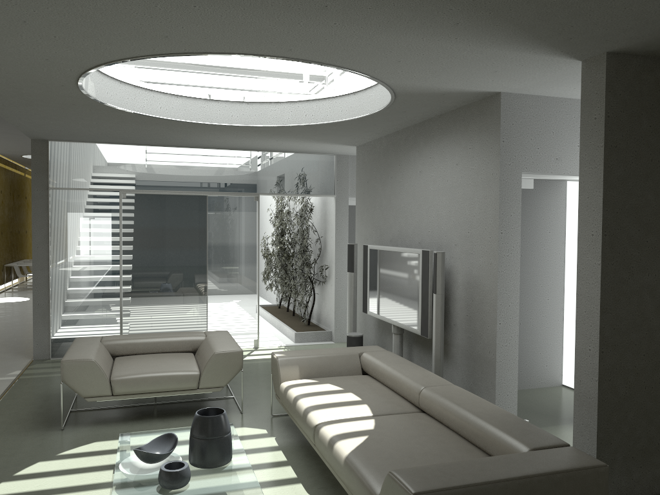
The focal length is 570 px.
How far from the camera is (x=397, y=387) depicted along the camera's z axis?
165 inches

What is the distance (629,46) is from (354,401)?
2.82 metres

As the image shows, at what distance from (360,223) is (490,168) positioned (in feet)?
9.41

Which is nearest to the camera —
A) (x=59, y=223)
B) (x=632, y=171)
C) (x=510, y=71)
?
(x=632, y=171)

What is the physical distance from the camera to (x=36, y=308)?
23.0 feet

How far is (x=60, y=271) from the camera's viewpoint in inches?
279

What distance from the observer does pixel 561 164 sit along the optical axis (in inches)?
178

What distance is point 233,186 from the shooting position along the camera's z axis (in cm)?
770

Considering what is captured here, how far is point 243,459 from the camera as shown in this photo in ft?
11.8

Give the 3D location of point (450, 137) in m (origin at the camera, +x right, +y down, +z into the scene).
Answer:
(1.07, -0.97, 5.06)

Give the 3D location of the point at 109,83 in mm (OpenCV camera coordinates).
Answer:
(-1885, -1405, 4895)

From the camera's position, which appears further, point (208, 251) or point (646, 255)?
point (208, 251)

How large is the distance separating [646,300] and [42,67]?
4.15 metres

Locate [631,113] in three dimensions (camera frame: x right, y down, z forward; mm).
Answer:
(1809, -801, 3424)

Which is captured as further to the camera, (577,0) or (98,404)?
(98,404)

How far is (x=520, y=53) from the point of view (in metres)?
3.40

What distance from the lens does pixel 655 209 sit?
3507 millimetres

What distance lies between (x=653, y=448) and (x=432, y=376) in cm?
143

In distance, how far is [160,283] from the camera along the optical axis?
24.3 feet

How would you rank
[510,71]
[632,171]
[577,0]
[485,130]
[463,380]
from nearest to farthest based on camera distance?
[577,0] → [632,171] → [510,71] → [485,130] → [463,380]

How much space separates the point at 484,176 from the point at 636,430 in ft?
6.86

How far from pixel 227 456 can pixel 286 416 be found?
61.5 inches

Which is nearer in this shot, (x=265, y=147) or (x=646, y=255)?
(x=646, y=255)
